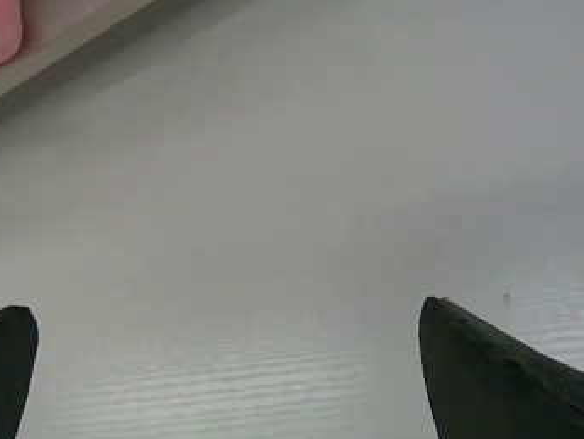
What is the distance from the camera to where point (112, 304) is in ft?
1.251

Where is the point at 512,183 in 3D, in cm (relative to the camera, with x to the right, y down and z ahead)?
(10.8, -1.7, 33.7)

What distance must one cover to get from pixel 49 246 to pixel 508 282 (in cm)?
26.6

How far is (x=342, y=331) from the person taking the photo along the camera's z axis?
33.9cm

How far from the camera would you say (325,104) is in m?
0.380

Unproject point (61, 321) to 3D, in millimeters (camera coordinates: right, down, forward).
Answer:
(-137, 60, 388)

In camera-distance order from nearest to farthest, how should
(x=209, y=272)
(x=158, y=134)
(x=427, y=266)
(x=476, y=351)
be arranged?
(x=476, y=351)
(x=427, y=266)
(x=209, y=272)
(x=158, y=134)

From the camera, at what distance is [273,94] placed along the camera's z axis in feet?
1.286

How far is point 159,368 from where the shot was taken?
361 millimetres

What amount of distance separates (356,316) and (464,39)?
0.524 ft

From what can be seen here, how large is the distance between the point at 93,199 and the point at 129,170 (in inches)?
1.13

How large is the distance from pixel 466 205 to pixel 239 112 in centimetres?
14.1

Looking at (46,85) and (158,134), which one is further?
(46,85)

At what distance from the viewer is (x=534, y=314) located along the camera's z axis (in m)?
0.316

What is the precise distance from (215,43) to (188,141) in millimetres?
66

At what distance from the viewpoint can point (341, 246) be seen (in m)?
0.353

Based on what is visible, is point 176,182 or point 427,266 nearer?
point 427,266

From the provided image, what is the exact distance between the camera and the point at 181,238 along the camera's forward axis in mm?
381

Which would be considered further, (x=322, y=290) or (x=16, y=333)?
(x=322, y=290)

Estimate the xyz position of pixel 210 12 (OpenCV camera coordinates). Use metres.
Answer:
(-0.052, -0.131, 0.424)

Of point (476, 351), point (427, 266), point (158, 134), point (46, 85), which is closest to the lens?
point (476, 351)

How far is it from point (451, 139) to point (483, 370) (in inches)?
10.00

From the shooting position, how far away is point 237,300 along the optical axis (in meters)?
0.360
